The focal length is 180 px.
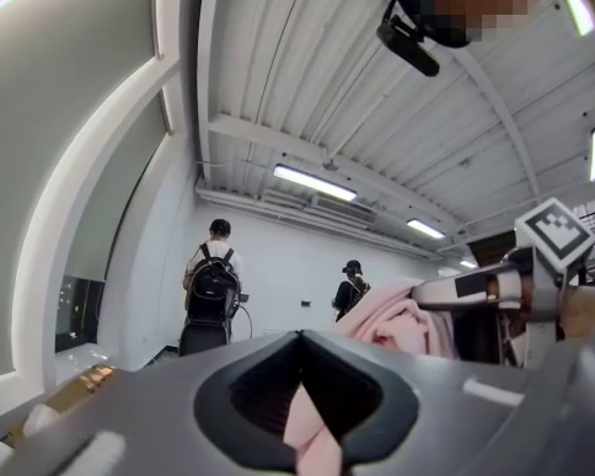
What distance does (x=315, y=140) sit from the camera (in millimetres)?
1985

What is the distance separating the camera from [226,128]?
1.679 metres

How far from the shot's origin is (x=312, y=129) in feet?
6.078

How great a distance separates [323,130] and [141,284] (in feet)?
7.746

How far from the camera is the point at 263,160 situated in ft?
7.699

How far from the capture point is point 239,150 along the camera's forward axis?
220.5cm

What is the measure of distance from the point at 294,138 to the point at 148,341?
277.6 centimetres

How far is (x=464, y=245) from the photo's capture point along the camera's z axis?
140.05 inches

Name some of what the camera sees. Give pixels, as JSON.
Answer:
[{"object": "narrow pink strip", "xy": [314, 447]}]

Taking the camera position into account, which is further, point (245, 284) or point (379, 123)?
point (245, 284)

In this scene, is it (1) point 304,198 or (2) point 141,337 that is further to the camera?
(1) point 304,198

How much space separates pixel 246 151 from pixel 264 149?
0.255 metres

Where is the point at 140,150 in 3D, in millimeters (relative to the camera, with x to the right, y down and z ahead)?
(-1305, -741, 1181)

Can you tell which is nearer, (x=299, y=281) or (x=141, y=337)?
(x=141, y=337)

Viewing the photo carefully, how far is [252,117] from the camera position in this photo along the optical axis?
174.0 cm

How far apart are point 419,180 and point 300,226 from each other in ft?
6.822

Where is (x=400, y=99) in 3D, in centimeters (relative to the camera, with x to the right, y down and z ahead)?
(93.6, -127.0, 133.3)

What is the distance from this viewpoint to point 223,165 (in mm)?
2460
